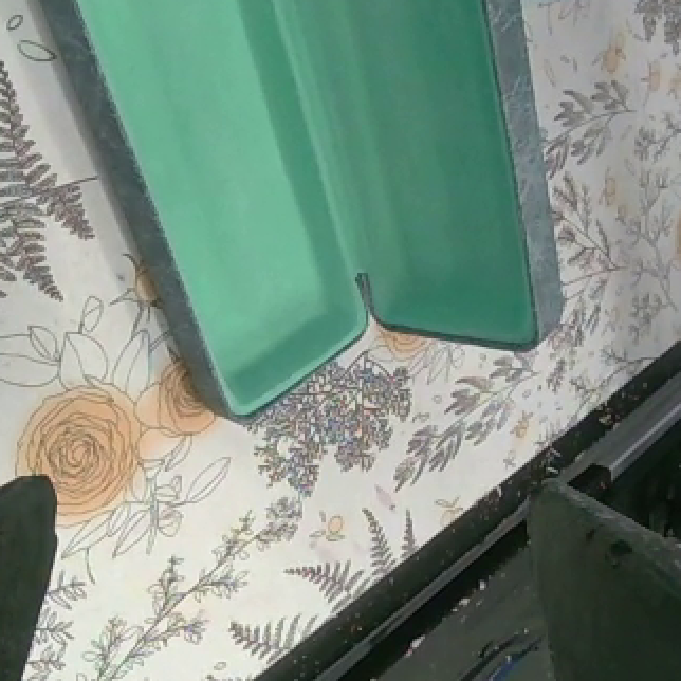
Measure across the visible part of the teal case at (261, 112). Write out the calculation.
Real size ≈ 11.4 cm
Opposite edges: (97, 153), (525, 48)
Size in the image = sqrt((525 - 97)^2 + (153 - 48)^2) = 441 px
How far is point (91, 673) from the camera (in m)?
0.255
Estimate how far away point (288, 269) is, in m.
0.278
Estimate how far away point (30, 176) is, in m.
0.214
